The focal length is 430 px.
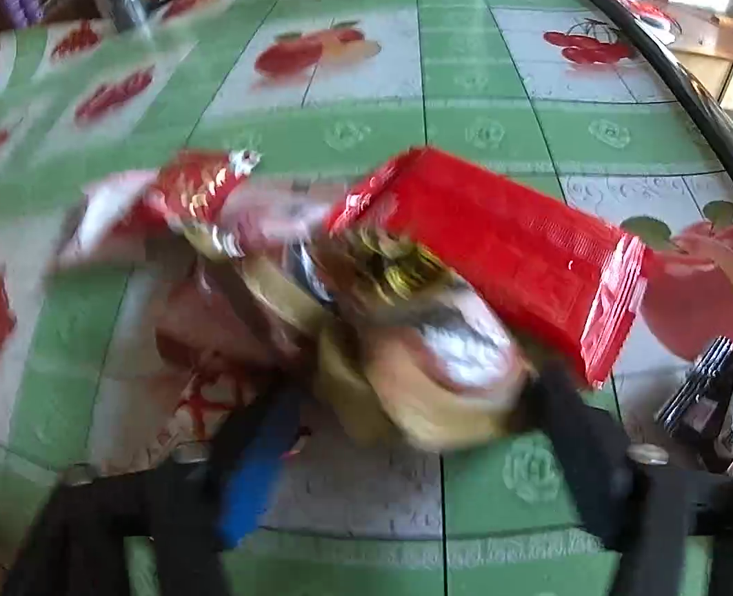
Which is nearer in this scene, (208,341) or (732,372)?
(732,372)

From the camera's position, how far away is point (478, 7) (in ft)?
0.882

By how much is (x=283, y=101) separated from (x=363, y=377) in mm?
189

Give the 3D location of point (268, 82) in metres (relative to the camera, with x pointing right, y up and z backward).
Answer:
(-0.065, 0.134, -0.240)

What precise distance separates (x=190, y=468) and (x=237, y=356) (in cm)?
7.2

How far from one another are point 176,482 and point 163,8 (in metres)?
0.567

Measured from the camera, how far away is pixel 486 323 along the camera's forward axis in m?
0.100

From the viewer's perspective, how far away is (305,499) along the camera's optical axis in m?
0.118

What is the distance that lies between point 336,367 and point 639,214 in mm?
141

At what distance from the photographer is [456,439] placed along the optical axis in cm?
9.3

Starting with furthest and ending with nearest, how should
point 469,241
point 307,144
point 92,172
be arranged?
point 92,172, point 307,144, point 469,241

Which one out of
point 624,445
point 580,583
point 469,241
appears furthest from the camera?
point 469,241

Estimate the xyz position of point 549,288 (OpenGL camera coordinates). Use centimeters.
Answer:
(5.8, 0.2, -12.5)

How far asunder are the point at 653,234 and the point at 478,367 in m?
0.112

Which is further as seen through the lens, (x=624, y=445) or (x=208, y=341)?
(x=208, y=341)

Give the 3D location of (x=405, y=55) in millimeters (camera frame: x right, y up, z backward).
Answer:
(22, 151, -235)

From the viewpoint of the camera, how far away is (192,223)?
153 mm

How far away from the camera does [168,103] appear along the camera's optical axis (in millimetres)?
250

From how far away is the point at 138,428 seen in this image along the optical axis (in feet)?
0.449

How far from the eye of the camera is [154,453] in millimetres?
131

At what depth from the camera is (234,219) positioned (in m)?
0.152

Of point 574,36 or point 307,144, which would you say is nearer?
point 307,144
